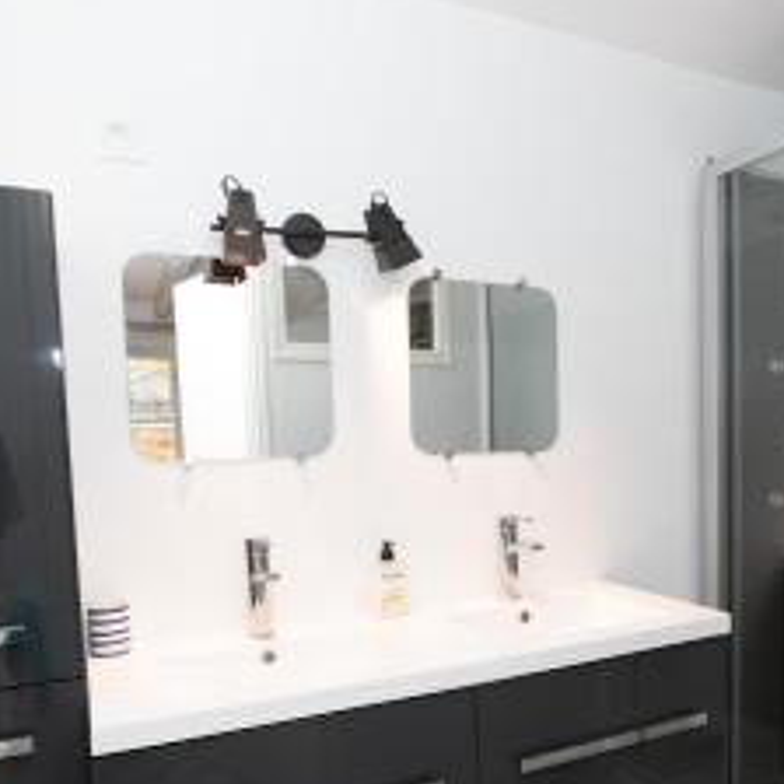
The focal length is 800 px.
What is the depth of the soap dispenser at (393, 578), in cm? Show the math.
Edge pixels: (390, 538), (394, 617)
Actual size ≈ 19.2 cm
Size in the image = sqrt((394 - 390)^2 + (617 - 538)^2) = 79 px
Distance = focal length * actual size / size in the image = 800 * 19.2 / 79 = 194.4 cm
